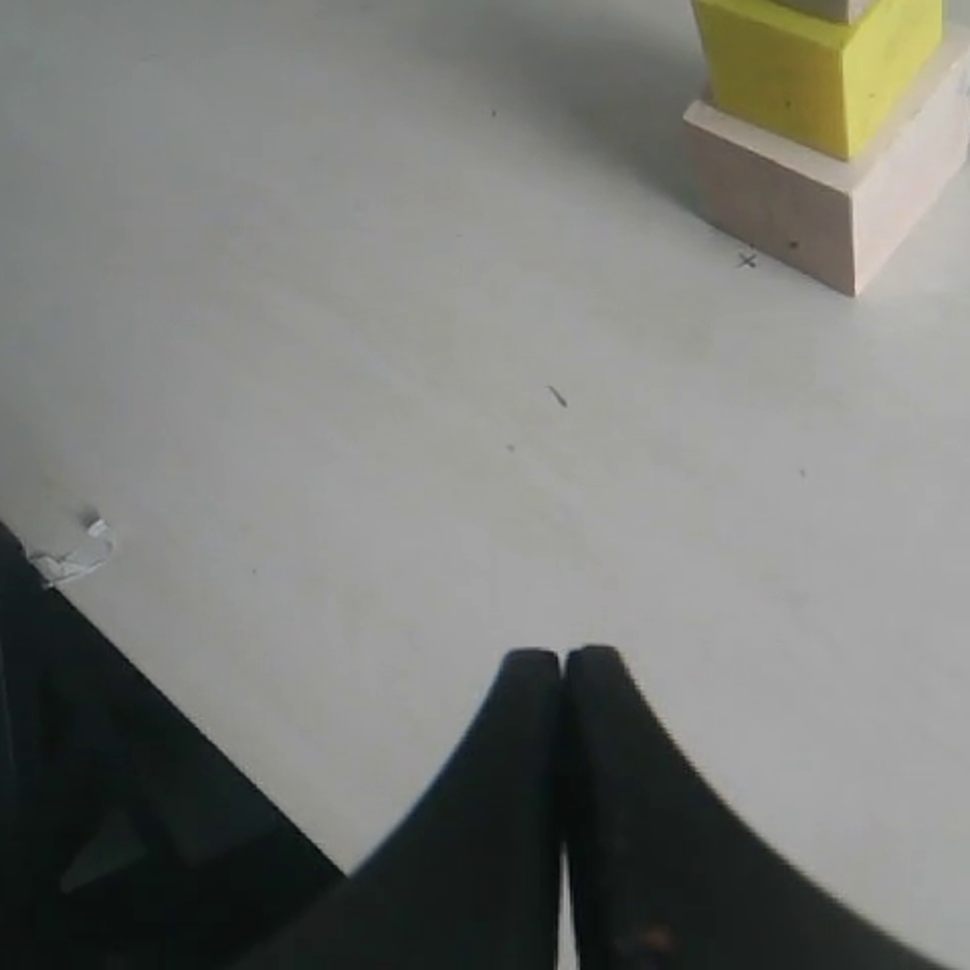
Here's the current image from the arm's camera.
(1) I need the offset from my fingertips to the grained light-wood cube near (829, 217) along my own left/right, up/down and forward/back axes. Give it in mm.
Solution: Head 111mm right, 22mm up and 295mm forward.
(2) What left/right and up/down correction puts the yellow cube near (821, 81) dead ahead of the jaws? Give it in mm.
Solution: 93mm right and 71mm up.
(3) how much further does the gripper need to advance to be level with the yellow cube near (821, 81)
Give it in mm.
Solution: 259mm more.
